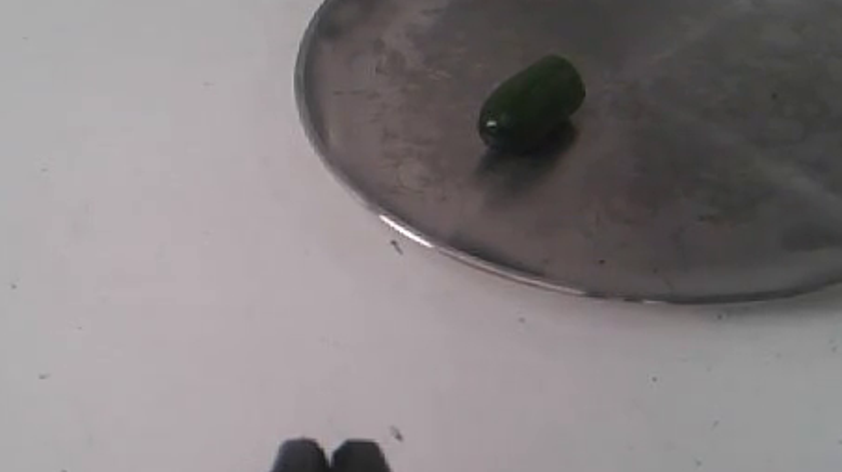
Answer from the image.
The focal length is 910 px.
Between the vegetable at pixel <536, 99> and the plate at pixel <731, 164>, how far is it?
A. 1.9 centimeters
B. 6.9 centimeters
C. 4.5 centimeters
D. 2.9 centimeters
B
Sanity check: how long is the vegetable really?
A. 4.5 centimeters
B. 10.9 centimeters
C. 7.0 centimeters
A
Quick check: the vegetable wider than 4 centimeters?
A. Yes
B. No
B
